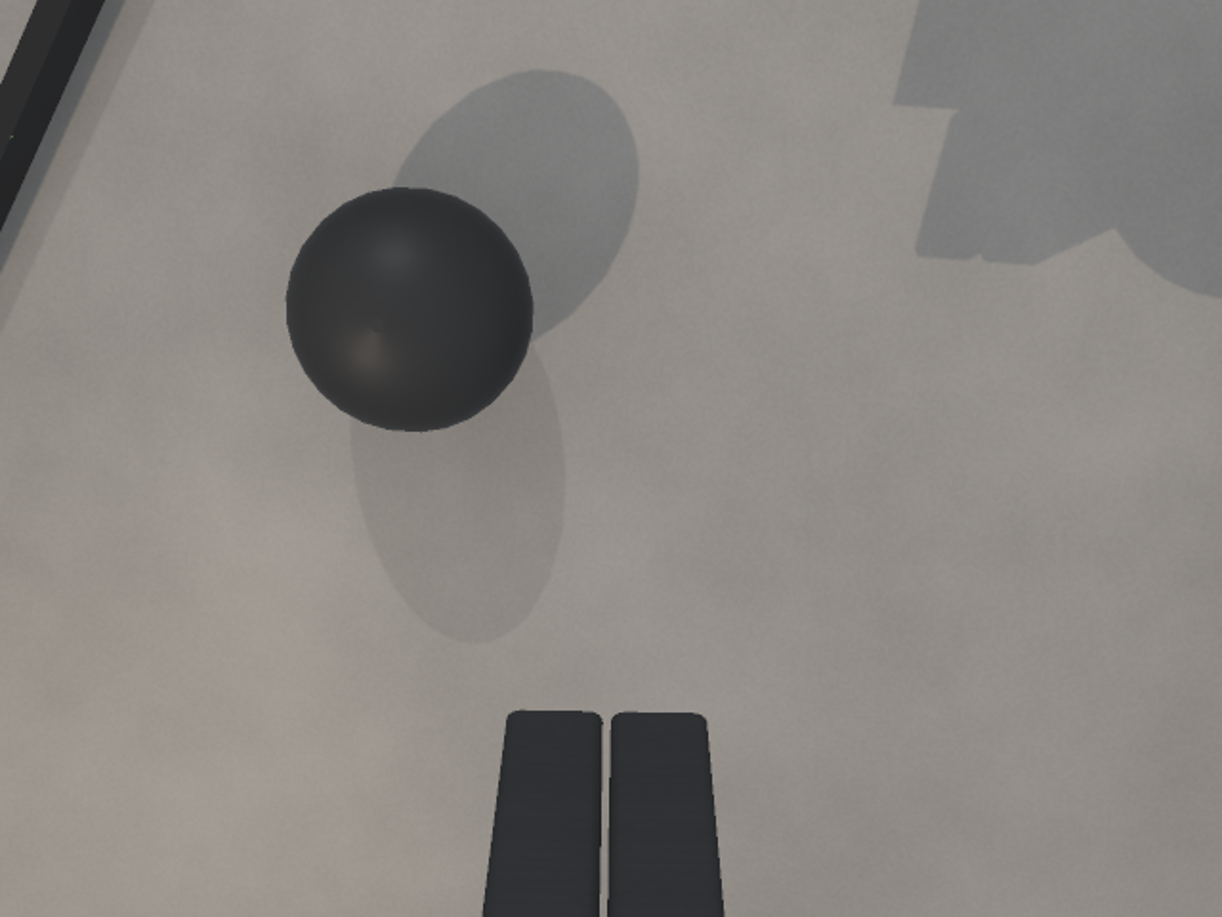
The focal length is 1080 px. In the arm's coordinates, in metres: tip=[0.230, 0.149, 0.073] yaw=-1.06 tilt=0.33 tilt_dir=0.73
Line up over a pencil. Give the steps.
Pencil: at (39, 85)
Going straight down, the gripper lands at: (643, 533)
Gap right in the picture ≈ -0.105 m
Gap up in the picture ≈ 0.080 m
Picture right, in the arm's axes = (cos(yaw), sin(yaw)) = (cos(-1.06), sin(-1.06)) = (0.489, -0.872)
Picture up, in the arm's axes = (-sin(yaw), cos(yaw)) = (0.872, 0.489)
Move = gap right × picture right + gap up × picture up = -0.105 × (0.489, -0.872) + 0.080 × (0.872, 0.489) = (0.018, 0.131) m
Target = tip + move = (0.230, 0.149) + (0.018, 0.131) = (0.248, 0.280) m
Length of the move = √(0.018² + 0.131²) = 0.132 m
Lined up already (within 0.02 m)? 0.132 ≥ 0.02, so no
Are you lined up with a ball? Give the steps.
Ball: at (409, 310)
Going straight down, the gripper lands at: (643, 533)
Gap right in the picture ≈ -0.034 m
Gap up in the picture ≈ 0.045 m
Picture right, in the arm's axes = (cos(yaw), sin(yaw)) = (cos(-1.06), sin(-1.06)) = (0.489, -0.872)
Picture up, in the arm's axes = (-sin(yaw), cos(yaw)) = (0.872, 0.489)
Move = gap right × picture right + gap up × picture up = -0.034 × (0.489, -0.872) + 0.045 × (0.872, 0.489) = (0.023, 0.052) m
Target = tip + move = (0.230, 0.149) + (0.023, 0.052) = (0.253, 0.201) m
Length of the move = √(0.023² + 0.052²) = 0.057 m
Lined up (within 0.02 m)? 0.057 ≥ 0.02, so no
